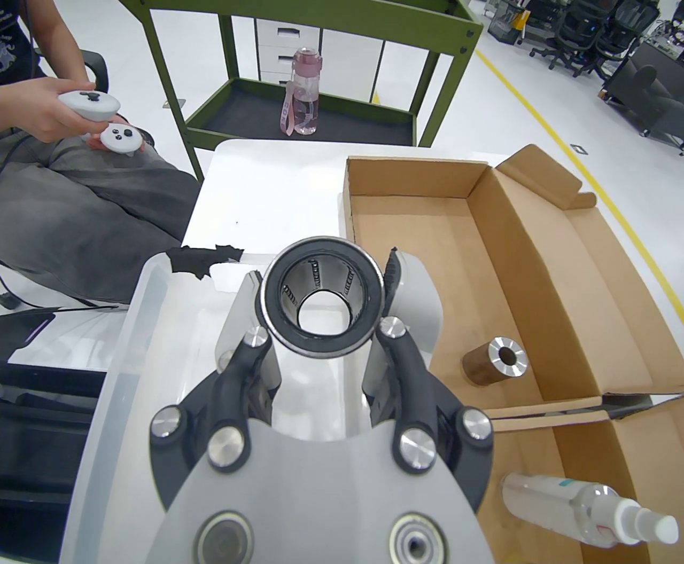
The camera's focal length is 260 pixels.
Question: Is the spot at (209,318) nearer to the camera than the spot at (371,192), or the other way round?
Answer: the spot at (209,318)

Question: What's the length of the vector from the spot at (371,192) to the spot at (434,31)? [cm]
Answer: approximately 31.4 cm

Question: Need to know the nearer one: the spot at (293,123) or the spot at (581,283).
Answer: the spot at (581,283)

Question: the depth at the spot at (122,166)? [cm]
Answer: approximately 49.0 cm

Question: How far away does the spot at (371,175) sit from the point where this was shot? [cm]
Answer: approximately 37.5 cm

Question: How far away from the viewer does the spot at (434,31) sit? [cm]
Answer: approximately 41.5 cm

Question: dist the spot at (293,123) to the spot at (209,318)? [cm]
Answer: approximately 72.5 cm

